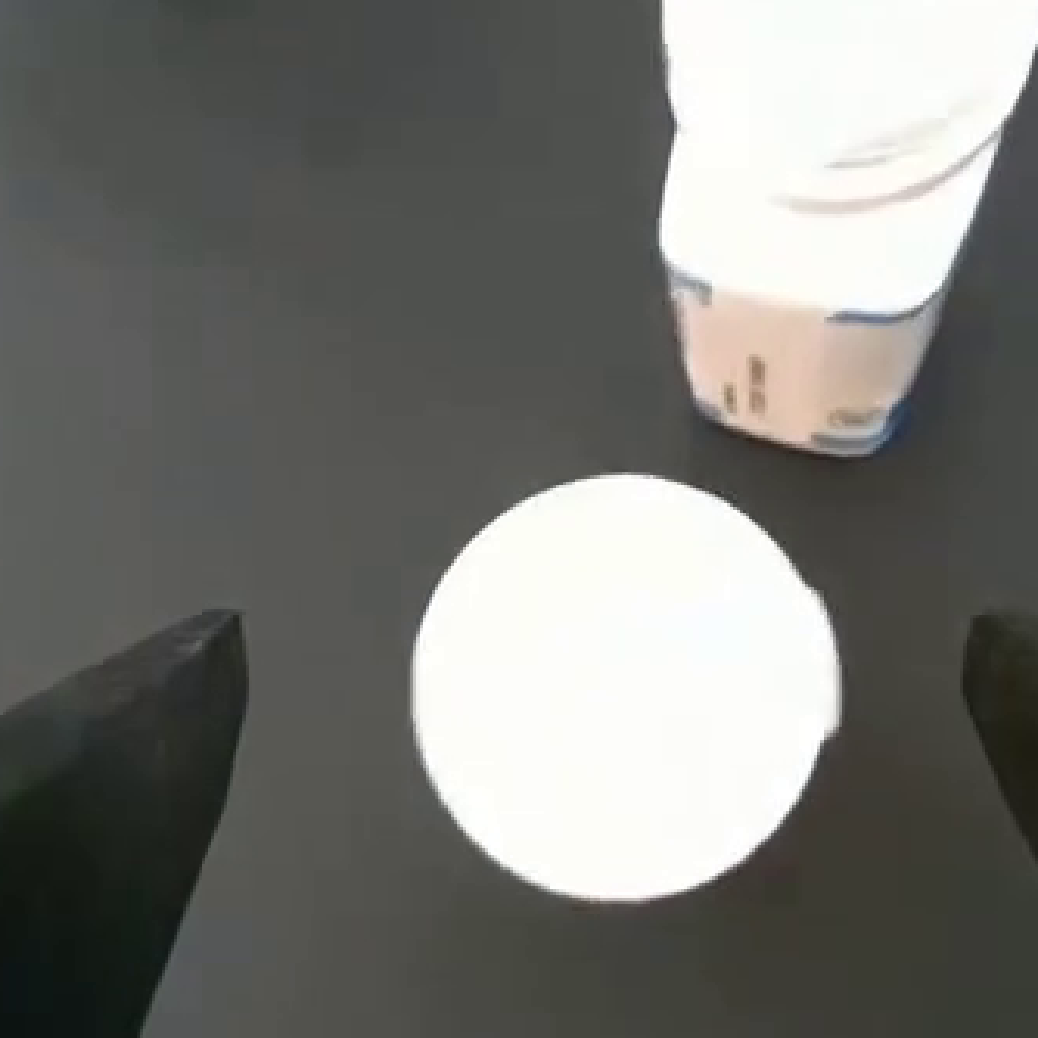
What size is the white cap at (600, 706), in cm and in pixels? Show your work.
Physical size ≈ 4.5 cm
Opposite edges: (470, 837), (769, 538)
Apparent size = √((769 − 470)² + (837 − 538)²) = 423 px
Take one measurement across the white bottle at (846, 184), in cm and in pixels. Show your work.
Physical size ≈ 3.7 cm
Opposite edges: (667, 182), (984, 187)
Apparent size = √((984 − 667)² + (187 − 182)²) = 317 px
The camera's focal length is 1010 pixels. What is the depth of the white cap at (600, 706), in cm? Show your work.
Depth = focal length × physical size ÷ apparent size = 1010 × 4.5 ÷ 423 = 10.7 cm
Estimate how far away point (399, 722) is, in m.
0.18
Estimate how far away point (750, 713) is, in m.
0.10
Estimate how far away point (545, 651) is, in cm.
10.9
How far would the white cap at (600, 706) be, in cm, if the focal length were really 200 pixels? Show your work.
Depth = focal length × physical size ÷ apparent size = 200 × 4.5 ÷ 423 = 2.1 cm
